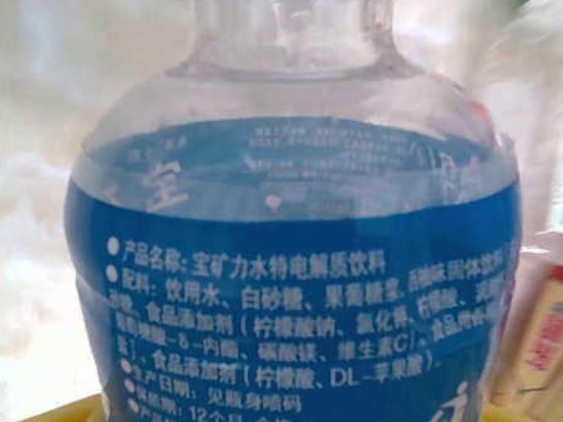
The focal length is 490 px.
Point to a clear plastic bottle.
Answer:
(293, 303)

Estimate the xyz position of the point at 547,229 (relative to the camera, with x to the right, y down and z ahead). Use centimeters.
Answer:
(10.7, 0.8, 19.6)

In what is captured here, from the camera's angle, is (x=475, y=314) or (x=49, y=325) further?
(x=49, y=325)

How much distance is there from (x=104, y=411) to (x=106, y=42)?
17.0cm

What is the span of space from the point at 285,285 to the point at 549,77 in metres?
0.20

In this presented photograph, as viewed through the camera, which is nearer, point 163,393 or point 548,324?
point 163,393

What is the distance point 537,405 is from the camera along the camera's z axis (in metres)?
0.23

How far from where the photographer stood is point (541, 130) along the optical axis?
20.3cm

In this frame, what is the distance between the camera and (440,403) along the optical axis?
57 mm

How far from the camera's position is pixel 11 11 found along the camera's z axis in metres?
0.20

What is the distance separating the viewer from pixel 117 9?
208 mm

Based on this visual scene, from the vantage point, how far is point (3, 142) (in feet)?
0.66

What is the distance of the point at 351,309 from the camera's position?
0.05 metres

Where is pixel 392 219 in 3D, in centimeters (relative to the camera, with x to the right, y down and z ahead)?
(1.1, 0.1, 4.9)

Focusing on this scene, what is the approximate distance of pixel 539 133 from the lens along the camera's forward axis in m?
0.20

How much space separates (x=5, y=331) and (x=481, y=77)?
0.830ft

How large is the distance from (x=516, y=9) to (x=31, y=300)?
26.9cm

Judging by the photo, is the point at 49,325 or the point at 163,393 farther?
the point at 49,325
